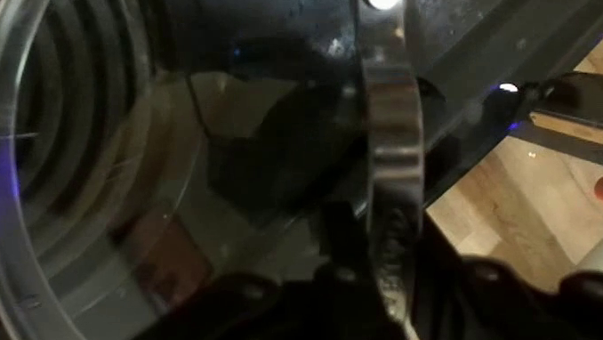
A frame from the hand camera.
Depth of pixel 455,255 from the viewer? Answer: It's 13.9 centimetres away.
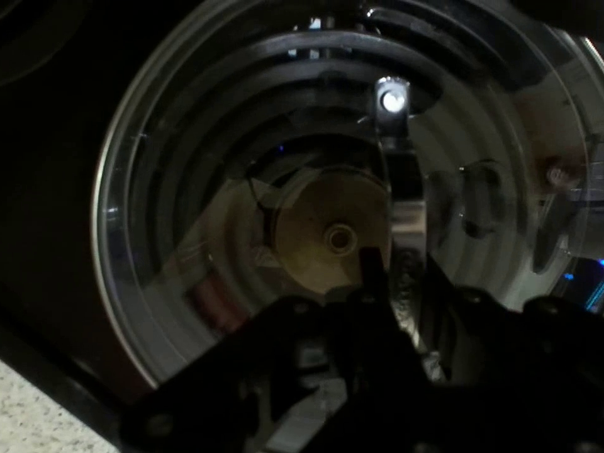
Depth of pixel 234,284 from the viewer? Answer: It's 22.5 centimetres away.
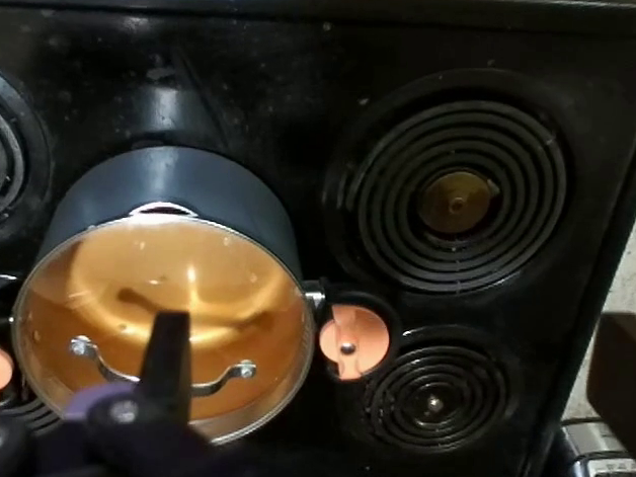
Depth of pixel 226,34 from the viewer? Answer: It's 57.2 centimetres away.
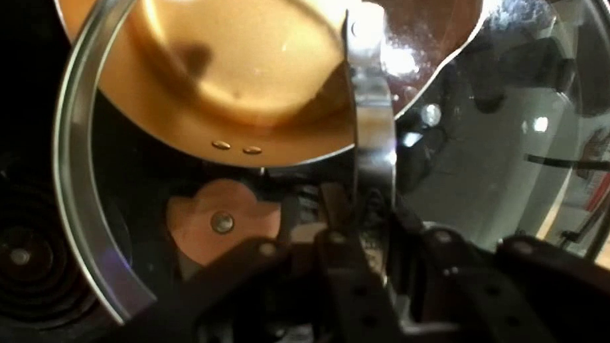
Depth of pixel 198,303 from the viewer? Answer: It's 9.9 centimetres away.
